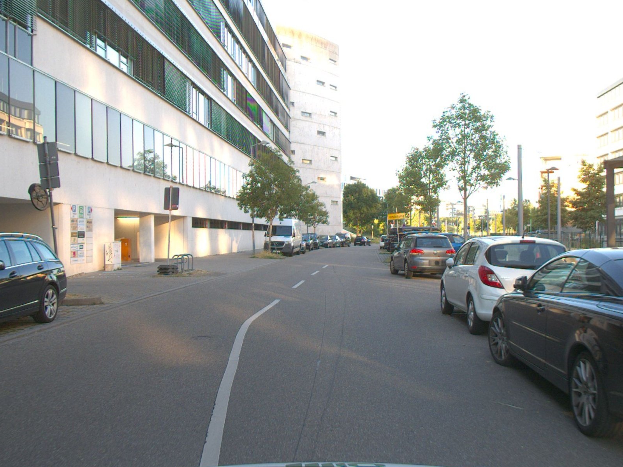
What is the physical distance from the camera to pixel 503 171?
85.6 ft

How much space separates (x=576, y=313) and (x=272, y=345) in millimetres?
4500

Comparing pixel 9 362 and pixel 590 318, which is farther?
pixel 9 362

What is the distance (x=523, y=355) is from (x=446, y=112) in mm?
21689

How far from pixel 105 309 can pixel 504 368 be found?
324 inches

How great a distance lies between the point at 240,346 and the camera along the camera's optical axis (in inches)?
345

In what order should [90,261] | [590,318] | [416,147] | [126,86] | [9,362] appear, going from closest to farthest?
[590,318], [9,362], [90,261], [126,86], [416,147]

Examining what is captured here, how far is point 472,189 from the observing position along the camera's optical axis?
26743 millimetres

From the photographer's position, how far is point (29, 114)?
1904 cm

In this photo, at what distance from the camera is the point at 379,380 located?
6.75 m

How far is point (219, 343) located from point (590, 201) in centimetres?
6205

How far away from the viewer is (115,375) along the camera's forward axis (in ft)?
22.6

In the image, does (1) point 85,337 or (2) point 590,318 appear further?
(1) point 85,337

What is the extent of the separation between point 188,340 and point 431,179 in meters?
31.8

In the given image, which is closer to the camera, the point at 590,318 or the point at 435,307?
the point at 590,318

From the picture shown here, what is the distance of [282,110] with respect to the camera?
2976 inches

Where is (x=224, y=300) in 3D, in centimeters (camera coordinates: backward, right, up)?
(-1468, -204, -149)

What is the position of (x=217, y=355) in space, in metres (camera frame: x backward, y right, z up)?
(-7.96, -1.19, -1.48)

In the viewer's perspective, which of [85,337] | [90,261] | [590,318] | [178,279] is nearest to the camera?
[590,318]

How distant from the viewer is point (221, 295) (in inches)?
620

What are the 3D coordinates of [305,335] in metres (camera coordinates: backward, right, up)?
(-9.62, -0.09, -1.49)

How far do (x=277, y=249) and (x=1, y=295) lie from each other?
111 feet

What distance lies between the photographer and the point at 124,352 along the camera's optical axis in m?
8.21
